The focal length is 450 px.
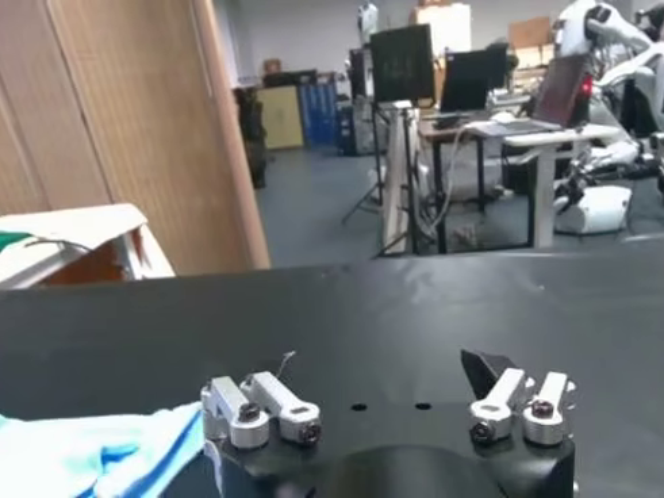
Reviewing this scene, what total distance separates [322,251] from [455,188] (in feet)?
4.602

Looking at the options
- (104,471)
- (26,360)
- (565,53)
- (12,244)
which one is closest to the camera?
(104,471)

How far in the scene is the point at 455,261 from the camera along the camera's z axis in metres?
0.603

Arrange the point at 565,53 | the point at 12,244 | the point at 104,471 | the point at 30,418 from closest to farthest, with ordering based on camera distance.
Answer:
1. the point at 104,471
2. the point at 30,418
3. the point at 12,244
4. the point at 565,53

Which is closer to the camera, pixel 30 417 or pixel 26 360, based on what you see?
pixel 30 417

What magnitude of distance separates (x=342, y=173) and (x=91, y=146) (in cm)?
356.8

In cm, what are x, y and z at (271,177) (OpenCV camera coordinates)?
(-73.3, -86.2, 549.6)

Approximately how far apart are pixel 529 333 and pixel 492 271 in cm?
14.5

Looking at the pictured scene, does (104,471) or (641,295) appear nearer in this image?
(104,471)

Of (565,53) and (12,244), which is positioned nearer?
(12,244)

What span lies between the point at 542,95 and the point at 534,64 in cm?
524.6

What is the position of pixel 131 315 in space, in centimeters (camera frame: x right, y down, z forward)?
(-26.1, 8.8, 59.4)

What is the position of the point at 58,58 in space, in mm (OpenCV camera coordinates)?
(-996, -694, 1689)

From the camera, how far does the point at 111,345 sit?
0.530 m

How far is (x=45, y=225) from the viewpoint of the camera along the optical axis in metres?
1.110

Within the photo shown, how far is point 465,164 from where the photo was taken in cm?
410.1

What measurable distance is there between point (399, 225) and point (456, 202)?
1.127 meters

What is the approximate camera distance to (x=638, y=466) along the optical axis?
10.76 inches

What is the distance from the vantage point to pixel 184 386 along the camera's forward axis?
43.5 centimetres

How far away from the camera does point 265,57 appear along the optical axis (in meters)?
6.759

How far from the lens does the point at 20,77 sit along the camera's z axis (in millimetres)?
1865

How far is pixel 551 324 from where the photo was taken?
1.428ft

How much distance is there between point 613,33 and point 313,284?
8.123 feet
